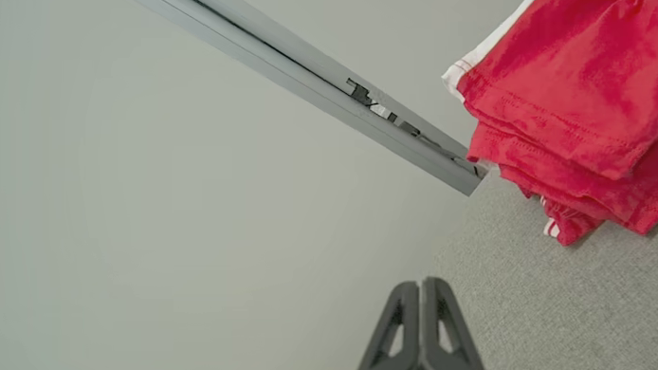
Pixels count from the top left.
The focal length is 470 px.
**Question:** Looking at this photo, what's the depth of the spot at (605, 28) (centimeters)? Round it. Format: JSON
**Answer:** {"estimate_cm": 24}

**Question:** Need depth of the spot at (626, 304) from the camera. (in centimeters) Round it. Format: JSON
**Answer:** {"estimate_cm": 21}

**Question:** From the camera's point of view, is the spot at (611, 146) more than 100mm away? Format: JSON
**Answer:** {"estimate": true}

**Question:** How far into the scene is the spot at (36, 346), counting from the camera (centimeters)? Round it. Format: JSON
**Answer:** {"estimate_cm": 91}

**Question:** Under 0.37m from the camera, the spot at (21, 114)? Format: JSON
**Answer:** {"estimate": false}

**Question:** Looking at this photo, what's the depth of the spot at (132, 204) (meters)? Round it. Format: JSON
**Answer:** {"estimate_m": 0.80}

